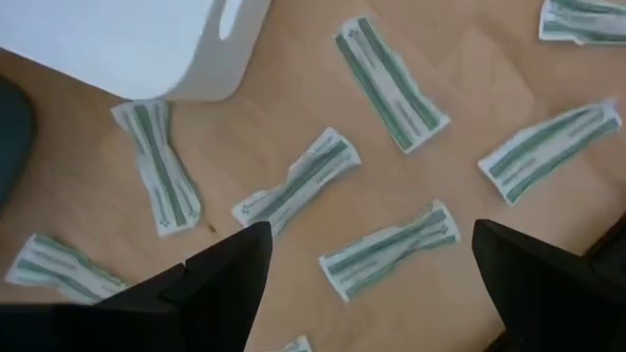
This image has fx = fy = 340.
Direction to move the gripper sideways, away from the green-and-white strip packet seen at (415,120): left.
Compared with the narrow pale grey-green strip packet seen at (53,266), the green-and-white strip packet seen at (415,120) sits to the right in the photo.
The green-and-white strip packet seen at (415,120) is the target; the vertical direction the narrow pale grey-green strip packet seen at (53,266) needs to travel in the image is up.
